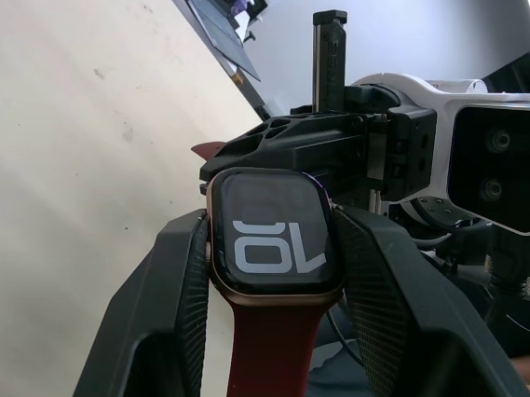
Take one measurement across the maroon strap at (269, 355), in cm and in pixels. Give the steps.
Physical span ≈ 2.0 cm
Endpoints: (233, 354), (310, 358)
Span in pixels = √((310 − 233)² + (358 − 354)²) = 77 px
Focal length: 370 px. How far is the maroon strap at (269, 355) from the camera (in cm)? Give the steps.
Distance from the camera = focal length × physical span ÷ span in pixels = 370 × 2.0 ÷ 77 = 9.6 cm
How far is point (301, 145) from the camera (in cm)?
12.0
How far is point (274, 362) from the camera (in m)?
0.092
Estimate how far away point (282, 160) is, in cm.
11.8
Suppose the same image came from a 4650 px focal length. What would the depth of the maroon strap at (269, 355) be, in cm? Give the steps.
Distance from the camera = focal length × physical span ÷ span in pixels = 4650 × 2.0 ÷ 77 = 120.8 cm
